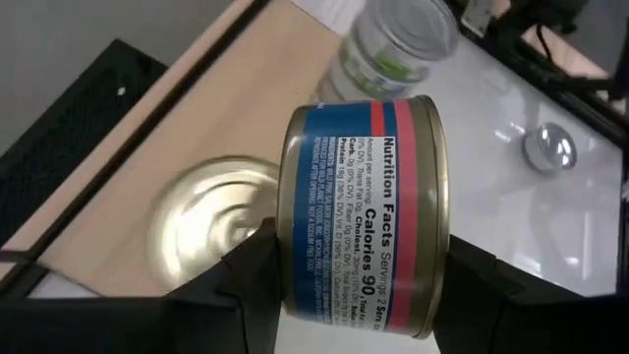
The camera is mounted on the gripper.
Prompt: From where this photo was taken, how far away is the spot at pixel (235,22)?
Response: 16.7 in

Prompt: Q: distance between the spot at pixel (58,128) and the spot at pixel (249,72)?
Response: 16.5 in

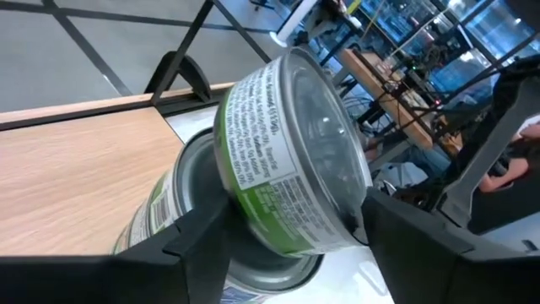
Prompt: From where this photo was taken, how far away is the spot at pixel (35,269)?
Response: 1.4 in

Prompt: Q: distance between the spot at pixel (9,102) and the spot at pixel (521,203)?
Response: 149.4 in

